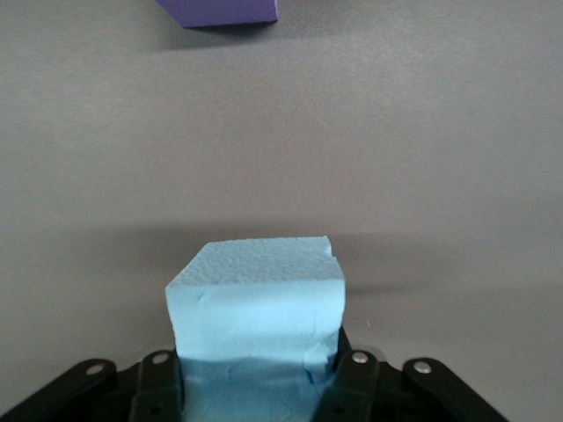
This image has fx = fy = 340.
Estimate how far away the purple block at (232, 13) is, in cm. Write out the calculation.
True size ~ 6.1 cm
Endpoints: (169, 13), (277, 13)
Size in pixels = 277 - 169 = 108 px
Distance = focal length * true size / size in pixels = 340 * 6.1 / 108 = 19.2 cm
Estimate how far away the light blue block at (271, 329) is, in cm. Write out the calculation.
True size ~ 5.2 cm
Endpoints: (174, 333), (339, 327)
Size in pixels = sqrt((339 - 174)**2 + (333 - 327)**2) = 165 px
Distance = focal length * true size / size in pixels = 340 * 5.2 / 165 = 10.7 cm
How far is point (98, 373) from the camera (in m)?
0.10
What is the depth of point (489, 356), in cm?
24.2
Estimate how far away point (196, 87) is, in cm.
21.6
